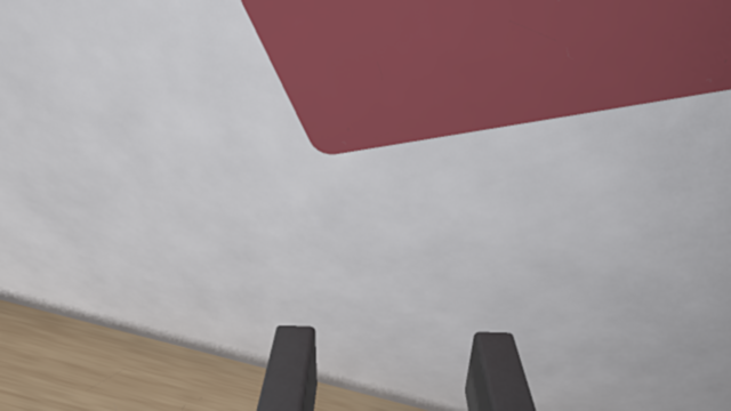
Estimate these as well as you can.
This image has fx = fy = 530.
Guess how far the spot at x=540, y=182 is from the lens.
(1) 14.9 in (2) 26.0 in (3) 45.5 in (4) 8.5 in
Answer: (1)
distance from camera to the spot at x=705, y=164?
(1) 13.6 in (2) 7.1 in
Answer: (1)
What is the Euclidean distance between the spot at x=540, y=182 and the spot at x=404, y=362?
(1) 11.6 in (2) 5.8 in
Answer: (1)
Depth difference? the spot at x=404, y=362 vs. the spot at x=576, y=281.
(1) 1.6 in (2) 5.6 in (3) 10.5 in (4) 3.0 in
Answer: (2)
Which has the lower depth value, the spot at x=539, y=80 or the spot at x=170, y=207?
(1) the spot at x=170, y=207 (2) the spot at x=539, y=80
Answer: (2)
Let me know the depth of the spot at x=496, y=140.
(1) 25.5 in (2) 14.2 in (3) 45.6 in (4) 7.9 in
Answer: (2)
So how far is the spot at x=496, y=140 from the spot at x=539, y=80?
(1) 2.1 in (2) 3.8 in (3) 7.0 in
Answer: (1)
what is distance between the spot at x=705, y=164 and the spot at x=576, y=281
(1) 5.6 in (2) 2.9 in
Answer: (1)
